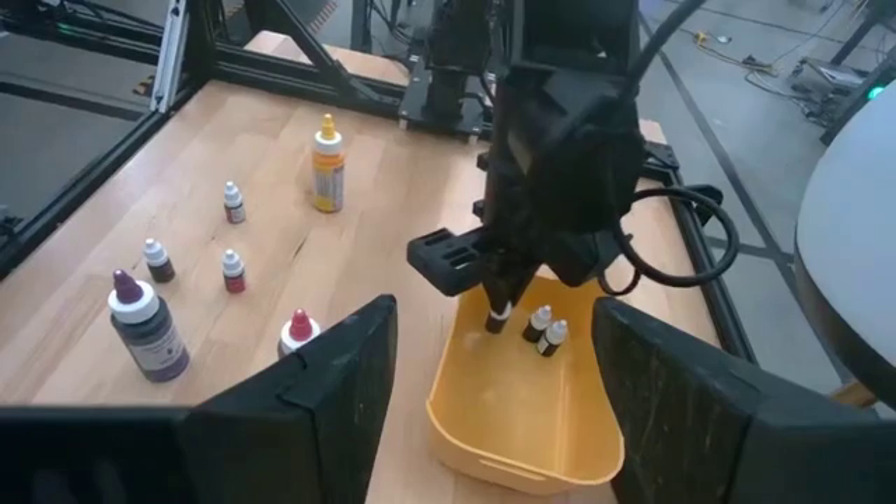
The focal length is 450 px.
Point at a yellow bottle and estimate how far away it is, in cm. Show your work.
Location: (328, 158)
Edge pixels: (328, 114), (328, 212)
Span in the image = 212 − 114 = 98 px
Real span ≈ 11.3 cm
Depth = focal length × real span / span in the image = 450 × 11.3 / 98 = 51.9 cm
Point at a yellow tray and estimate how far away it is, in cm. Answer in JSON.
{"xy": [527, 434], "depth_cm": 39.3}
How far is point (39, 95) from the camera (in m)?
1.805
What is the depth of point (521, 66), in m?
0.247
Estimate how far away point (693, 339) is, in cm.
8.0
